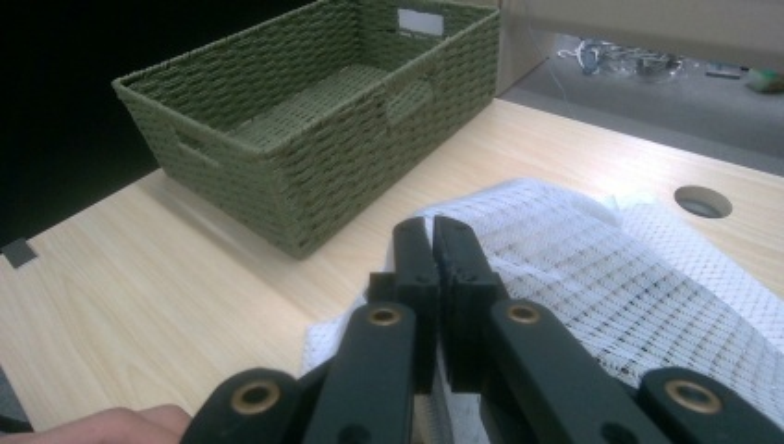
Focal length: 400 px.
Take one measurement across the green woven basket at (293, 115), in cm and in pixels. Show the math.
True size ≈ 41.9 cm
Edges: (178, 180), (497, 56)
Size in the image = √((497 - 178)² + (180 - 56)²) = 342 px
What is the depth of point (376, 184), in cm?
42.3
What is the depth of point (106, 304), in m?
0.362
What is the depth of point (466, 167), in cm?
46.1
